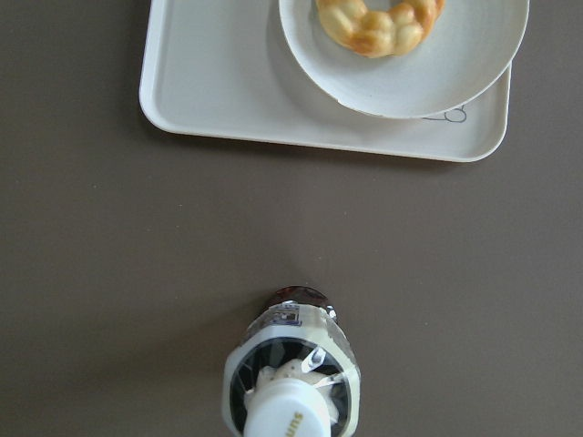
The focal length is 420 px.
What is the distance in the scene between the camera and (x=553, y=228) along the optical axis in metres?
0.350

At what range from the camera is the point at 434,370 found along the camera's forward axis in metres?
0.347

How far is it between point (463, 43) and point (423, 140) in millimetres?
89

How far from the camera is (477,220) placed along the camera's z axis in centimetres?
35.3

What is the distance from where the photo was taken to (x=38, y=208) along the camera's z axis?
0.368 metres

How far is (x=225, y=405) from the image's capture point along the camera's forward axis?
0.182m

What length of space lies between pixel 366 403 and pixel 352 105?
246 mm

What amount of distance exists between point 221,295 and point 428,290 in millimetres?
173

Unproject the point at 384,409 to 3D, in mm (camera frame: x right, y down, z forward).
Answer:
(76, 158, 346)

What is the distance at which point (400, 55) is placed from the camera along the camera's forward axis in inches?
13.64

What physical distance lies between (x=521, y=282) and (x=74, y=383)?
0.385m

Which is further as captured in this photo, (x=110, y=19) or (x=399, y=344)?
(x=110, y=19)

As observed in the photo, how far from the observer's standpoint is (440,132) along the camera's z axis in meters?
0.356

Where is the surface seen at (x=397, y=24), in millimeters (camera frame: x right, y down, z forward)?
(83, -153, 334)

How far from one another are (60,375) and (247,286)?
17.7cm

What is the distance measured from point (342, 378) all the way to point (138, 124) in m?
0.289

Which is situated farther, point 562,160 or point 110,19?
point 110,19

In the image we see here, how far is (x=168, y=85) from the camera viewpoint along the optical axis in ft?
1.211

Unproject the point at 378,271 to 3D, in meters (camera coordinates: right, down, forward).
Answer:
(0.072, 0.046, 0.353)

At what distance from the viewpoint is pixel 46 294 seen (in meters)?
0.363
